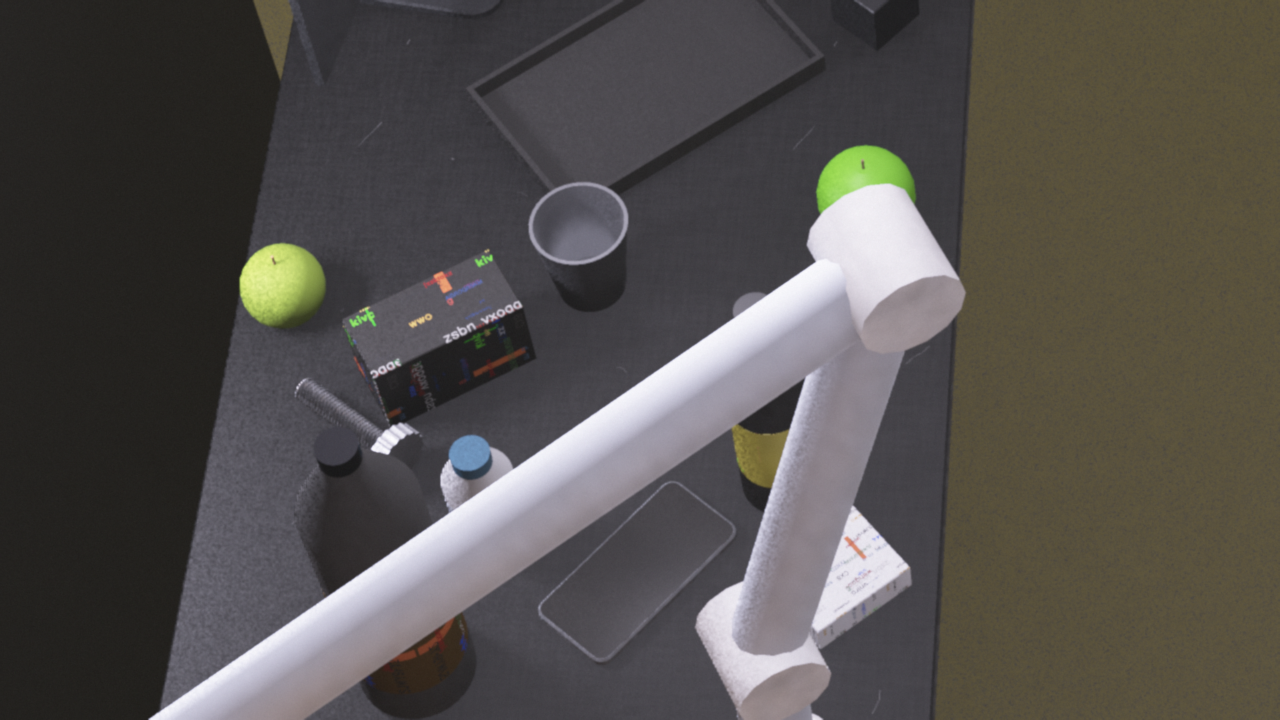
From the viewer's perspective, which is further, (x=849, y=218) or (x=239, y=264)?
(x=239, y=264)

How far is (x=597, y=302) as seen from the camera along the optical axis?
2586mm

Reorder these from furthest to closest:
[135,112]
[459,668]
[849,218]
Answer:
1. [135,112]
2. [459,668]
3. [849,218]

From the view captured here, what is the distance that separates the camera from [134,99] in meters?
3.029

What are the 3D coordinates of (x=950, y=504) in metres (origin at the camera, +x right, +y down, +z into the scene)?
(0.322, 0.150, 3.456)

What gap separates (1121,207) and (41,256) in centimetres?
133.4

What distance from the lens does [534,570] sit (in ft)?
8.134

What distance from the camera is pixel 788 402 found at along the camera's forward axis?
2.362 metres

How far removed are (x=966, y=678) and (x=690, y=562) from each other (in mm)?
949

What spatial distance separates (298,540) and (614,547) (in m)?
0.244

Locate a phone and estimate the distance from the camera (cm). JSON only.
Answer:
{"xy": [637, 572], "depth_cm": 245.9}

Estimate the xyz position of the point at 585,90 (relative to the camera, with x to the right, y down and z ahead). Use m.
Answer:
(-0.044, -0.220, 2.715)

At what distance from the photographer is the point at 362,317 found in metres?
2.531

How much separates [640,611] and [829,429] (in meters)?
0.498

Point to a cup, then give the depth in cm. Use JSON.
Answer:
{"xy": [583, 243], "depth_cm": 261.2}

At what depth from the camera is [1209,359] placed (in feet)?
11.529

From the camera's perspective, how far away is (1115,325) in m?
3.551

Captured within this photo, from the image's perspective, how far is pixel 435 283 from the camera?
254.1 centimetres

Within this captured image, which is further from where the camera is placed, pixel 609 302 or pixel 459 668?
pixel 609 302
